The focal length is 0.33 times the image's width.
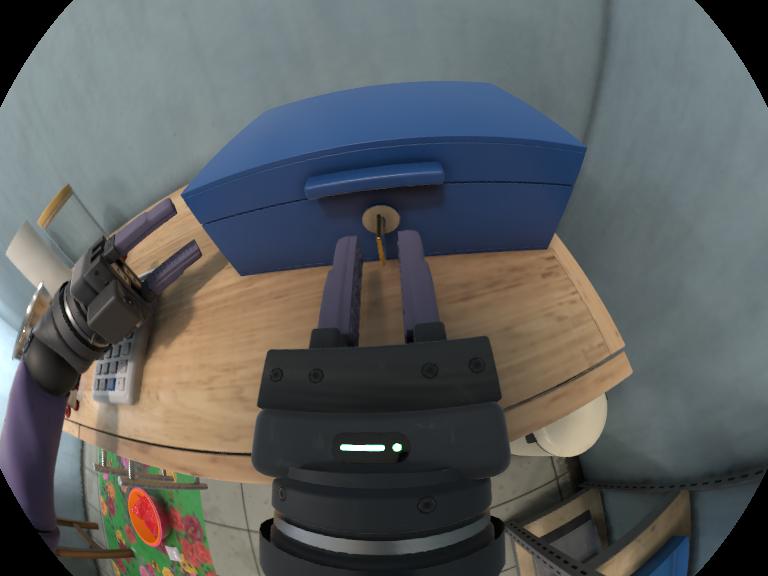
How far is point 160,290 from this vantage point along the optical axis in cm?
15.2

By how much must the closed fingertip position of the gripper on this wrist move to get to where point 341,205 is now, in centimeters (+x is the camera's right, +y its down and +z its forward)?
(-2.2, -2.6, 1.2)

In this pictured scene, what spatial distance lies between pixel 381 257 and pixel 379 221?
0.019 metres

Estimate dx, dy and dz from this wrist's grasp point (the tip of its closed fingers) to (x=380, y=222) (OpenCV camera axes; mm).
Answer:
(0, -12, 1)

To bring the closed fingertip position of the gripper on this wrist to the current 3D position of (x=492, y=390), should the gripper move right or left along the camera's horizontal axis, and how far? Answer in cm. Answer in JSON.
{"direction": "right", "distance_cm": 3.0}

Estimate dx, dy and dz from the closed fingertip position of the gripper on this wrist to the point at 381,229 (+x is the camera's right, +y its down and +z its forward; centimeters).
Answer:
(0.1, -0.9, 0.2)

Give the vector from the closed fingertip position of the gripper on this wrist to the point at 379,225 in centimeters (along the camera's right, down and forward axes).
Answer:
(0.0, -1.0, -0.1)

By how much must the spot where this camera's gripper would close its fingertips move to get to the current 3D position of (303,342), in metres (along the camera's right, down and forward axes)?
(-0.048, 0.056, 0.023)

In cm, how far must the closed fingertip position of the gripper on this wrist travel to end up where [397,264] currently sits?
5.1

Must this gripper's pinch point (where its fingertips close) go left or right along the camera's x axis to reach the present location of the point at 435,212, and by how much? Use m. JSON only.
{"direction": "right", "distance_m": 0.033}

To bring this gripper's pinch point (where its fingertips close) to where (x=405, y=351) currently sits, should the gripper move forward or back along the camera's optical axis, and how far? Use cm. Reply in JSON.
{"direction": "back", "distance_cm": 5.9}

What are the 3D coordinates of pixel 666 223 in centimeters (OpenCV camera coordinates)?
(56.6, -12.9, 27.1)

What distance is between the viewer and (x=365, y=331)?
0.497 ft

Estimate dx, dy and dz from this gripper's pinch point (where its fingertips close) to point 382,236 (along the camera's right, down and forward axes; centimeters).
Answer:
(0.1, -0.6, 0.4)

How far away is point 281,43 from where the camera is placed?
0.755 feet

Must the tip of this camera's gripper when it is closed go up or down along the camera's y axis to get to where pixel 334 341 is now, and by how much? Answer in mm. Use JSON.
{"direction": "down", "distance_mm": 39}

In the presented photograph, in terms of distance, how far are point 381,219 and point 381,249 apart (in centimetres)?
1.9

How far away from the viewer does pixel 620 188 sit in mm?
374

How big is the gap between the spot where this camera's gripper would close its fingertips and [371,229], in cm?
2.8
